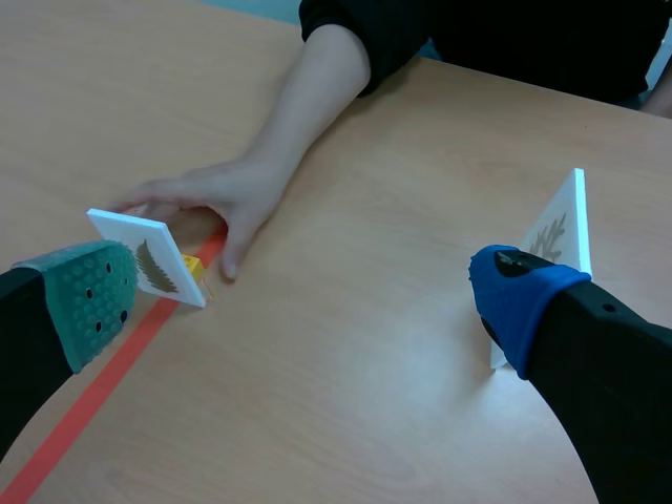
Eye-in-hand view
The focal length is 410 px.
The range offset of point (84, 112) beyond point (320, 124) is 8.8 cm.
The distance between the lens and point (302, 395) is 33.7 cm.
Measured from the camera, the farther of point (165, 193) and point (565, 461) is point (165, 193).
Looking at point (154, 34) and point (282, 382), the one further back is point (154, 34).
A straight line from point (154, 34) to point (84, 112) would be 19.5 cm long.
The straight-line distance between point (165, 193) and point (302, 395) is 21.4 cm.
